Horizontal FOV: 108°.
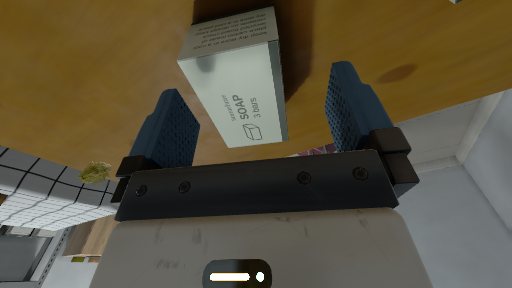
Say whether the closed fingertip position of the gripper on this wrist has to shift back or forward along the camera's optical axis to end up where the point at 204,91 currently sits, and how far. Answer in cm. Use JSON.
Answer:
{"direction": "forward", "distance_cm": 3.2}

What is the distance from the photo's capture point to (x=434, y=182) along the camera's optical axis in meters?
1.843

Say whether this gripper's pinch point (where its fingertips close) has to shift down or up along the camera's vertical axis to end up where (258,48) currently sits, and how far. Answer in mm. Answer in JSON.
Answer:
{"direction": "up", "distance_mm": 35}

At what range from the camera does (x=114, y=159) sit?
0.375 m

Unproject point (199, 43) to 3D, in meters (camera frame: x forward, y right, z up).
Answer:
(0.144, -0.043, 0.077)

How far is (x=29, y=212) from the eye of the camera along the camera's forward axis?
2.155 ft

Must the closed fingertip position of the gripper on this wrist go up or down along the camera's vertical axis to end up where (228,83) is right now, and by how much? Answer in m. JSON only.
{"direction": "up", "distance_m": 0.019}

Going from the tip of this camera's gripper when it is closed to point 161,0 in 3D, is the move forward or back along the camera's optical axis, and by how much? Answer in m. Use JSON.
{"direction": "forward", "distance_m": 0.028}

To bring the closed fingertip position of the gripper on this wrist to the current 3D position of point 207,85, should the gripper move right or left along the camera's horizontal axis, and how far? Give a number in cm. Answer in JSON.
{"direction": "left", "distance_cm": 3.9}

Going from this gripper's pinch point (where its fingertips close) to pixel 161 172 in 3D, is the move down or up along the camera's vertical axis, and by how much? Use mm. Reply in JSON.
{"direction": "down", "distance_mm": 42}

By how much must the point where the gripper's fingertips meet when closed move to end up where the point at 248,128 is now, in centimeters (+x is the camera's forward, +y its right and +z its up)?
(7.4, -0.7, -1.4)

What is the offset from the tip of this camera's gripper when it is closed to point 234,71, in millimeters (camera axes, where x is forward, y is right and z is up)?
(16, -16, 25)

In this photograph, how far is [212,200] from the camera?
0.064m

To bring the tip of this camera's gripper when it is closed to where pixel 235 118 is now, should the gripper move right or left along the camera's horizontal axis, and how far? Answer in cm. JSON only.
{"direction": "left", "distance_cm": 2.0}

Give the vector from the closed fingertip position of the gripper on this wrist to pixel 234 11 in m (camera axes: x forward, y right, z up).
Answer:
(0.035, -0.018, 0.085)

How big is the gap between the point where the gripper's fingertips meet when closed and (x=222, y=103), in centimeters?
5.3

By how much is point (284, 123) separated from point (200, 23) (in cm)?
11.9

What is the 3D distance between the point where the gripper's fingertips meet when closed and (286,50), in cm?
9.7

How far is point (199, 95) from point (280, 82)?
7.1cm

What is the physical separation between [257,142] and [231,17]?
12.6 centimetres
